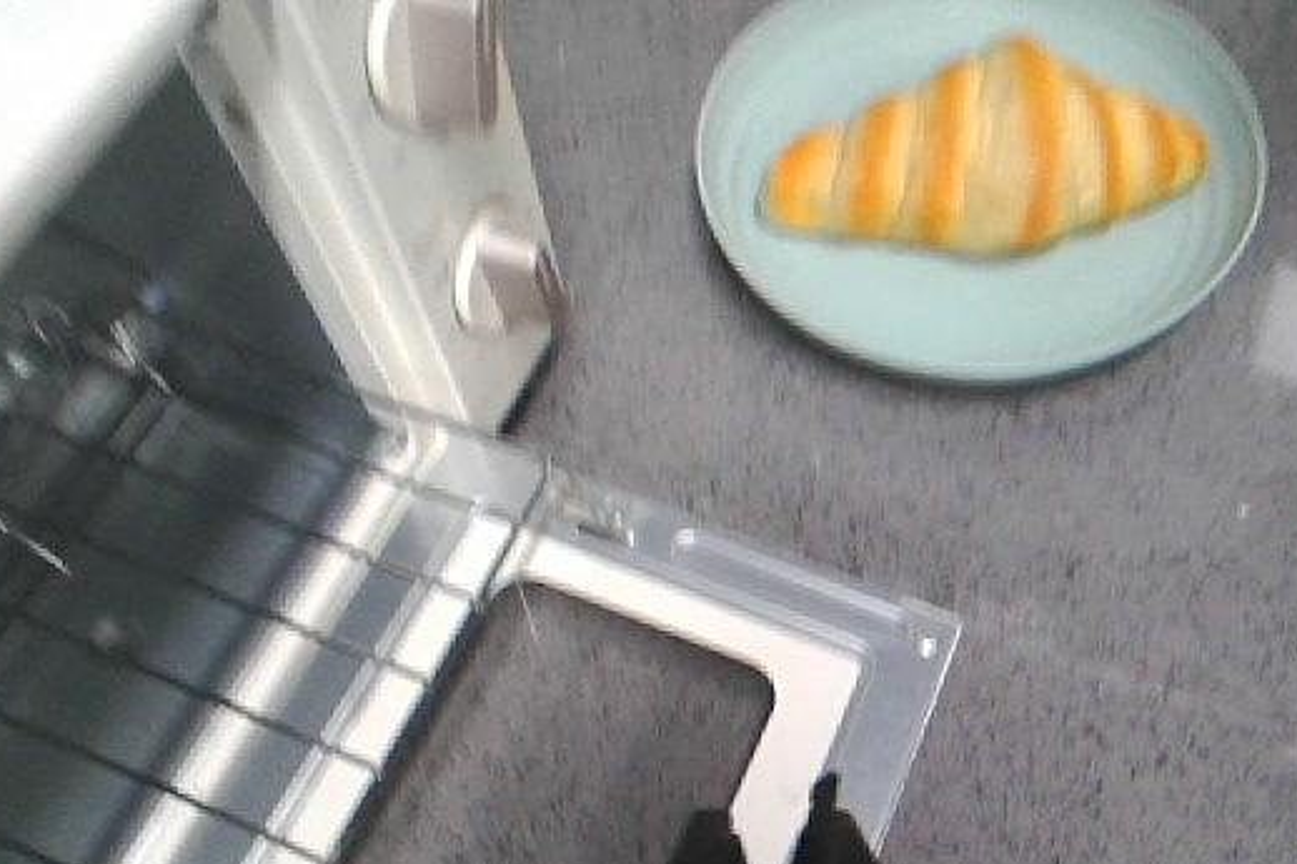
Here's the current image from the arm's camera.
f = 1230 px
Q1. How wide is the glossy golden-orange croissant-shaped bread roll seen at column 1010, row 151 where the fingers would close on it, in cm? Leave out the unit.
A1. 6.9

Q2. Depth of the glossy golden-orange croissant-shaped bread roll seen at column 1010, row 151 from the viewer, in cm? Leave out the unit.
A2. 42.0

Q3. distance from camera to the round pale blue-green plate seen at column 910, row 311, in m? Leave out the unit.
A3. 0.435

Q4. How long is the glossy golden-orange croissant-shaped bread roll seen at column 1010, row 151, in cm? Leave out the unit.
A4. 12.5

